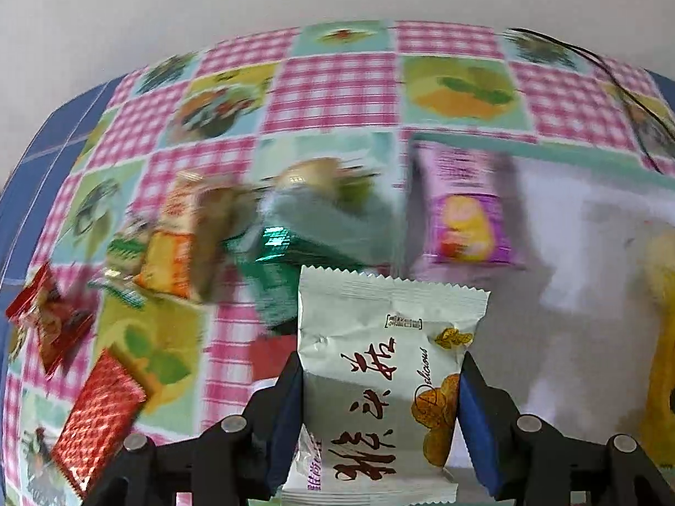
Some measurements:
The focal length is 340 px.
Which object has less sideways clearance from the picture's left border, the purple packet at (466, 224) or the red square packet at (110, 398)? The red square packet
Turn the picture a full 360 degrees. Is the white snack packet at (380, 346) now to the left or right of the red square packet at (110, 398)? Right
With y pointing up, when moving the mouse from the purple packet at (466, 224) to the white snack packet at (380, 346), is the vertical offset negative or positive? Negative
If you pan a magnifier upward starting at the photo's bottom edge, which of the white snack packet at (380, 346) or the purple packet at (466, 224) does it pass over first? The white snack packet
